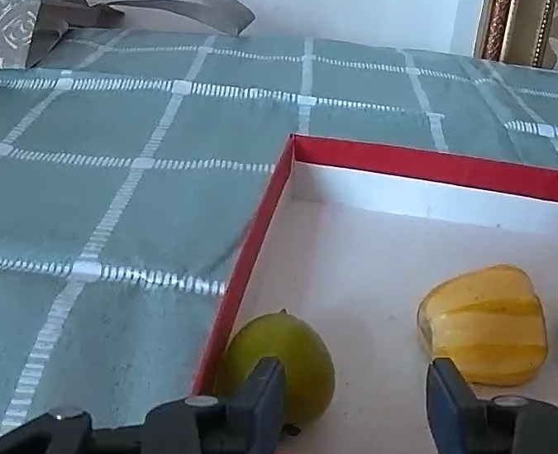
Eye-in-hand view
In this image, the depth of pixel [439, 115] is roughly 42 centimeters.
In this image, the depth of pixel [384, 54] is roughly 55 centimeters.
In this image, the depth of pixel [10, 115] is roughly 38 centimeters.
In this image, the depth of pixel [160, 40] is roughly 53 centimeters.
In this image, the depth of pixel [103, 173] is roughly 33 centimeters.
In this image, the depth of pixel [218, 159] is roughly 35 centimeters.
